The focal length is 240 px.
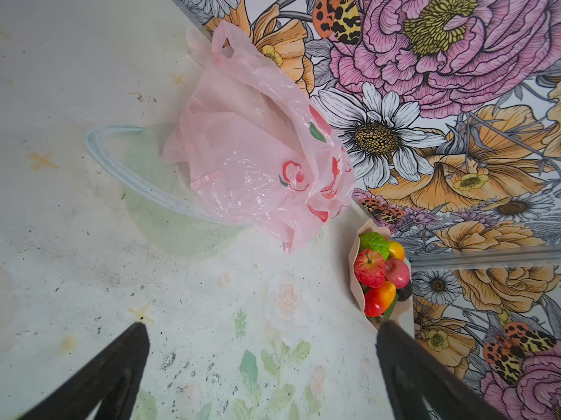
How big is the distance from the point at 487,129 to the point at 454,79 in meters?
0.135

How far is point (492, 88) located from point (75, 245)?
25.90 inches

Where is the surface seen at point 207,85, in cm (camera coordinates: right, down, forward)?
(-12.7, -20.2, 39.5)

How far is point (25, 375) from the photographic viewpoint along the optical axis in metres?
0.192

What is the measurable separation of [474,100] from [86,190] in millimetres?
631

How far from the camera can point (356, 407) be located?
500 millimetres

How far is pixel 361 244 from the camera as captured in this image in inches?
21.99

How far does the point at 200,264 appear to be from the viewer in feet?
1.066

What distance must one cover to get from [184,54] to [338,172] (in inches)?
12.66

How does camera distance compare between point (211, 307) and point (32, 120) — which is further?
point (211, 307)

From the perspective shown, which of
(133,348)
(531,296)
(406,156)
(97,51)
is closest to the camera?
(133,348)

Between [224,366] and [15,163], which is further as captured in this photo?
[224,366]

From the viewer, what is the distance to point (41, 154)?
0.742 ft

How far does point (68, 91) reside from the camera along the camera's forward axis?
25.3 centimetres

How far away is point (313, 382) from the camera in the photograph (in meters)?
0.431

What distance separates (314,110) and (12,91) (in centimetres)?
36.1

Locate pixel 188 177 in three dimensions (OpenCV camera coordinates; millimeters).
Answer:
(-137, -45, 339)

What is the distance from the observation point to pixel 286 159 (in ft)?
1.198

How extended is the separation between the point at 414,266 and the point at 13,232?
3.487ft

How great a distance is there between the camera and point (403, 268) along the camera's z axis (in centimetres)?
54.0

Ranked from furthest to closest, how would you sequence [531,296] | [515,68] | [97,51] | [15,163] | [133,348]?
[531,296]
[515,68]
[97,51]
[15,163]
[133,348]

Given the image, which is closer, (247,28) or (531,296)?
(247,28)

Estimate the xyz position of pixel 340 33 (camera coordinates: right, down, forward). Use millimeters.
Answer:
(104, -288, 411)
